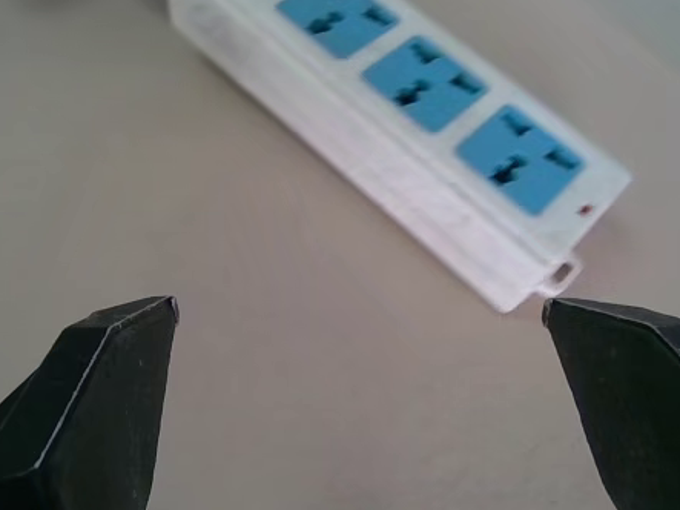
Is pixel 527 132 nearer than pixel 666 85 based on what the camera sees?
Yes

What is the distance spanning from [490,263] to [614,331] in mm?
136

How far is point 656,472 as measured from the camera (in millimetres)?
76

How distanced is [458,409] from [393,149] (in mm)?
92

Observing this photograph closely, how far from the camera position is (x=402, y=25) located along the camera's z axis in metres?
0.25

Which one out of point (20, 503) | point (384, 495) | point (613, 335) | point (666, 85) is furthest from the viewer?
point (666, 85)

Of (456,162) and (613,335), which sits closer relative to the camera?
(613,335)

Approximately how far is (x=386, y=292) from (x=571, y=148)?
0.09 m

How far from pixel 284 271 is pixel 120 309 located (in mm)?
133

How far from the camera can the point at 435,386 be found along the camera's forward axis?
0.679 feet

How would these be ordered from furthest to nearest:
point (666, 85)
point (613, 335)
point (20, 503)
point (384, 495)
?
point (666, 85) > point (384, 495) > point (613, 335) > point (20, 503)

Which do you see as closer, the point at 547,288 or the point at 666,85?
the point at 547,288

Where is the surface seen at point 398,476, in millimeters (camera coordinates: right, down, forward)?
(18, 69, 188)

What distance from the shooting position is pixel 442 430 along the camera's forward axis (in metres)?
0.20

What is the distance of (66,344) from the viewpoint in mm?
72

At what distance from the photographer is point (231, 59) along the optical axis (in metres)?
0.24

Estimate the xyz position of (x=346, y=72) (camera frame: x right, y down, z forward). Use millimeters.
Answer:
(2, -68, 225)

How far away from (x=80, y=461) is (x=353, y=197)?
18.9cm

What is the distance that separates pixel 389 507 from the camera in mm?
182

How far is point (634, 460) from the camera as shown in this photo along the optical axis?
0.08 metres

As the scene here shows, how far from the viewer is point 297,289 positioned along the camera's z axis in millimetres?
218

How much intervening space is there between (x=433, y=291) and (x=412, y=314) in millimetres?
14

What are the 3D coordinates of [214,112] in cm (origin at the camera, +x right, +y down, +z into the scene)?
(-5.4, -6.0, 25.5)
